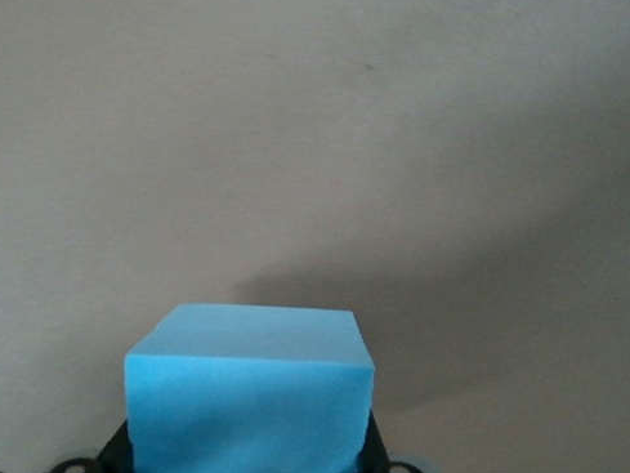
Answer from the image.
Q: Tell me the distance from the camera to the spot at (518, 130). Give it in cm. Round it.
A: 21 cm
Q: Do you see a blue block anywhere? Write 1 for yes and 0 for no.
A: 1
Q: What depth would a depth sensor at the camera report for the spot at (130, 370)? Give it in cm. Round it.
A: 11 cm
